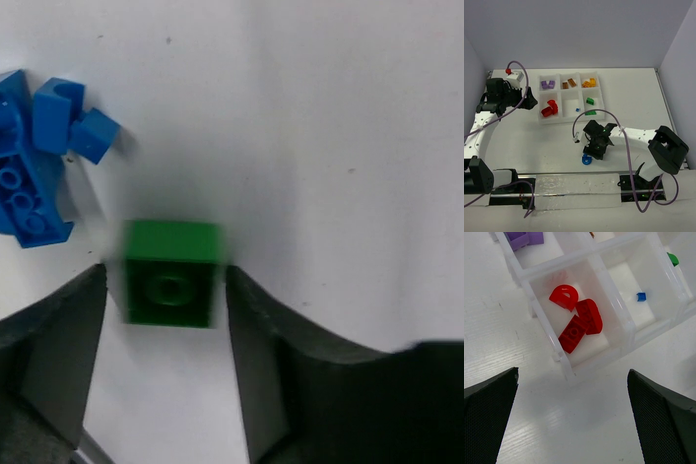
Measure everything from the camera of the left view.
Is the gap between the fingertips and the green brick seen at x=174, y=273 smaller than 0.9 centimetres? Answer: no
